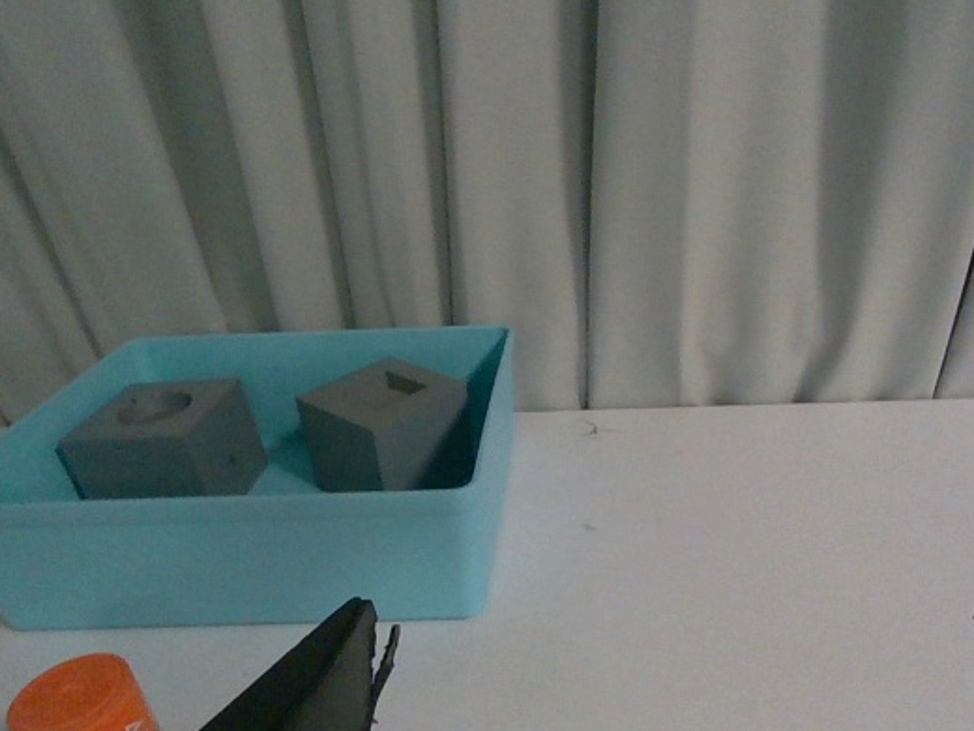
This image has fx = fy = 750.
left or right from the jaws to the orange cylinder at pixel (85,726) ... left
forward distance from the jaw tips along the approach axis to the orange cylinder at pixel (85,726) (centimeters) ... 13.0
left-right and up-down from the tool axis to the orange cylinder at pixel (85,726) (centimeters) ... 21.8 left and 19.0 down
